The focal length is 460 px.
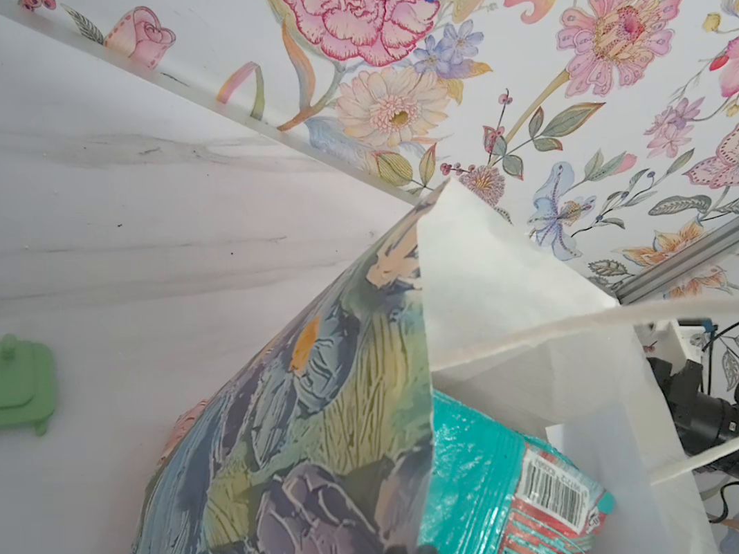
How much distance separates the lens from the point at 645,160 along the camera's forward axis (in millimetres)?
693

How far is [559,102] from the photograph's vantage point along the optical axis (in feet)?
1.99

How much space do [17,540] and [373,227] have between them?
41.1cm

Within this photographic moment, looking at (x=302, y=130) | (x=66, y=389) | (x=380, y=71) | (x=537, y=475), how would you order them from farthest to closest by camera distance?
(x=302, y=130), (x=380, y=71), (x=66, y=389), (x=537, y=475)

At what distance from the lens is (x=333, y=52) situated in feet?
1.75

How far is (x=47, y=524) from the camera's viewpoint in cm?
27.2

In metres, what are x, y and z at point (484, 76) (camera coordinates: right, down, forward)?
(0.142, -0.226, 0.571)

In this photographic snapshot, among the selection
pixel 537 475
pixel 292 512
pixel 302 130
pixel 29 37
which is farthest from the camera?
pixel 302 130

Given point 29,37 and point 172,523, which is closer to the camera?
point 172,523

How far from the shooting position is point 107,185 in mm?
406

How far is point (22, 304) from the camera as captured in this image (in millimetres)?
325

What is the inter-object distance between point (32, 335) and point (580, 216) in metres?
0.75

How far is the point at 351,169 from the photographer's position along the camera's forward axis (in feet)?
2.06

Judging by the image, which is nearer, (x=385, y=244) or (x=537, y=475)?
(x=385, y=244)

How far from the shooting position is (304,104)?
575 millimetres

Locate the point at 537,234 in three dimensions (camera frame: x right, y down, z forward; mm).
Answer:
(300, -69, 806)

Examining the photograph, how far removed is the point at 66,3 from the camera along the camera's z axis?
477mm

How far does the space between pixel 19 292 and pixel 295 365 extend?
10.73 inches

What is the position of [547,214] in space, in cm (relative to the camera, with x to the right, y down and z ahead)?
(30.3, -9.8, 76.8)

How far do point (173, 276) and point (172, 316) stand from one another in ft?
0.11

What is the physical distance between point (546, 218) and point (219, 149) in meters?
0.53

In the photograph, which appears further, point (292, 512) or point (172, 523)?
point (172, 523)

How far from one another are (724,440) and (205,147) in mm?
548
